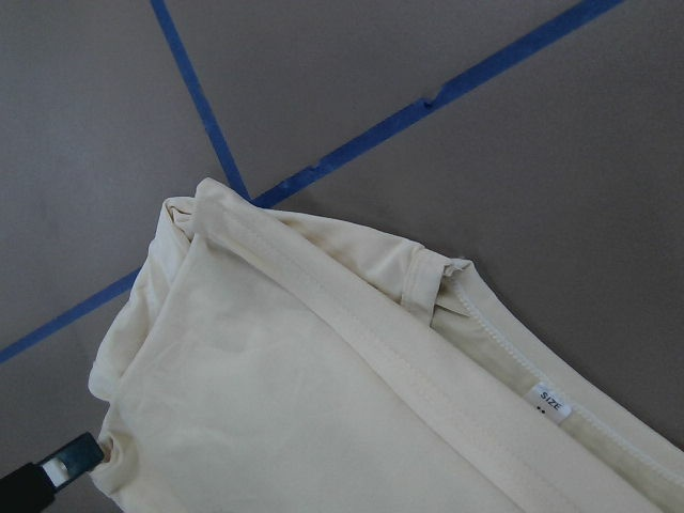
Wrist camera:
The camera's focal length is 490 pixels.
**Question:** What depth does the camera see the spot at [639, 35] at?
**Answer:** The camera is separated from the spot at [639, 35] by 215 mm.

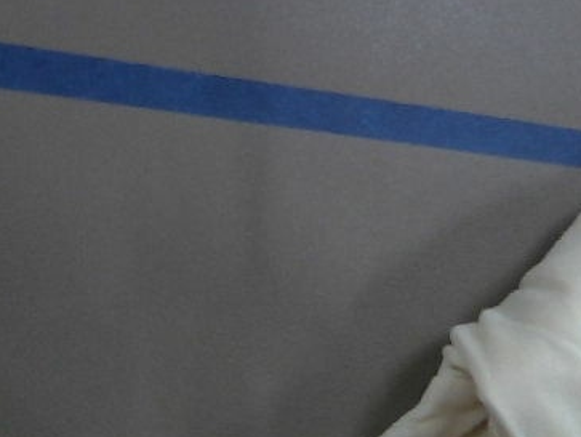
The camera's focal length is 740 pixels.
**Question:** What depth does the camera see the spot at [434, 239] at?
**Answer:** The camera is separated from the spot at [434, 239] by 178 mm.

